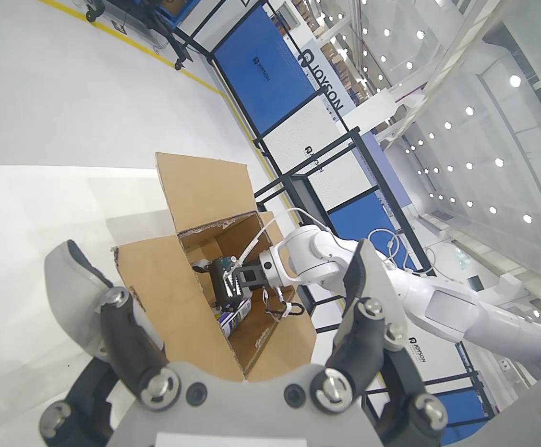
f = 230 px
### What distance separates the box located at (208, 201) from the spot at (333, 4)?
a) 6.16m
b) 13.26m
a)

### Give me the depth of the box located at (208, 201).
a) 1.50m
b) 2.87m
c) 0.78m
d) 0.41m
d)

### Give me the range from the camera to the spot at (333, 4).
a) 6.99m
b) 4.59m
b)

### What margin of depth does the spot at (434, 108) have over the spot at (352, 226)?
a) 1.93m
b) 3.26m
a)

